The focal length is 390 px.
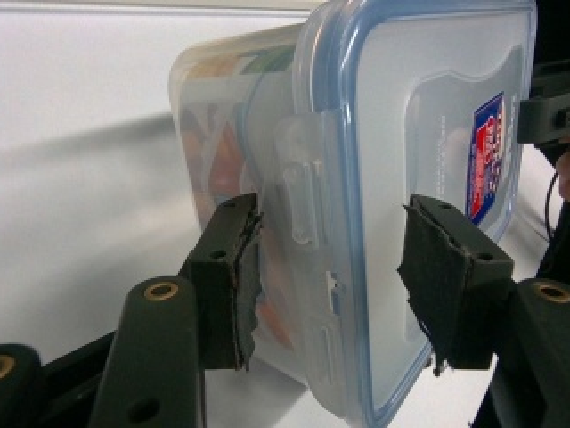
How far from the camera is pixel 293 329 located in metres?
0.13

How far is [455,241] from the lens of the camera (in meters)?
0.08

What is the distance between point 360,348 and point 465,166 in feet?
0.38

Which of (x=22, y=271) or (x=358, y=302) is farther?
(x=22, y=271)

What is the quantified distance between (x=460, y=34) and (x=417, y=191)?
60 mm

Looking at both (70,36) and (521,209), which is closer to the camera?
(70,36)

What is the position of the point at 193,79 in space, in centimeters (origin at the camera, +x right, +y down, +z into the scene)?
(-3.2, -4.8, 13.7)

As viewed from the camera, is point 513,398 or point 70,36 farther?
point 70,36

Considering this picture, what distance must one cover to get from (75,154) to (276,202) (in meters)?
0.10

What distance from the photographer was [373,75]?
0.09 metres

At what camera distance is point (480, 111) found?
0.578 ft

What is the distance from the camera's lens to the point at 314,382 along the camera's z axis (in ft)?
0.40

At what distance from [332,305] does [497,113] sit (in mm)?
155

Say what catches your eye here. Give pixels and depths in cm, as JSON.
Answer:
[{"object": "side latch", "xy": [303, 184], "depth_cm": 9.5}]

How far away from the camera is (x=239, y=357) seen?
7.9 cm

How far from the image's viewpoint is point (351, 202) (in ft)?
0.30

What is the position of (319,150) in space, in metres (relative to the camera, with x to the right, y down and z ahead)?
(0.008, -0.015, 0.089)

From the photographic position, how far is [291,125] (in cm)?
9.2
